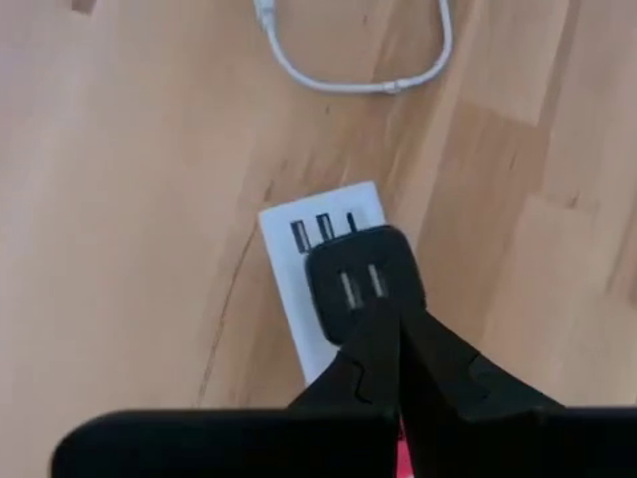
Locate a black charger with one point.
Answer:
(358, 271)

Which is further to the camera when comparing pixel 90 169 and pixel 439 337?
pixel 90 169

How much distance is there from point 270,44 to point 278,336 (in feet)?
0.457

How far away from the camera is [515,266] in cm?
20.7

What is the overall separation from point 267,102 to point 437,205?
0.096 meters

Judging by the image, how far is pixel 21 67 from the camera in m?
0.207

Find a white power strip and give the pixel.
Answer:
(287,267)

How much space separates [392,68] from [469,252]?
0.099m

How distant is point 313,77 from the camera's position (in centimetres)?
20.9

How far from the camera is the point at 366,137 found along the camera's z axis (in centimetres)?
20.8

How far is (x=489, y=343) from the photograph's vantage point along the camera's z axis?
0.671ft

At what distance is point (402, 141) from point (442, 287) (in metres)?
0.074

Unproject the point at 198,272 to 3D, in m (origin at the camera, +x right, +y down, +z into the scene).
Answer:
(-0.055, 0.016, 0.204)

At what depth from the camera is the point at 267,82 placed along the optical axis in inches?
8.22

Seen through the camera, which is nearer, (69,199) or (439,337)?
(439,337)

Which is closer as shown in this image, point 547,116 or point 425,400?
point 425,400

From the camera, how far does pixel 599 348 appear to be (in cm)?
20.5

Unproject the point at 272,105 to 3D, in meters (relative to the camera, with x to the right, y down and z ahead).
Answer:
(-0.021, -0.064, 0.208)

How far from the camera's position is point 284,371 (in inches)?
7.95
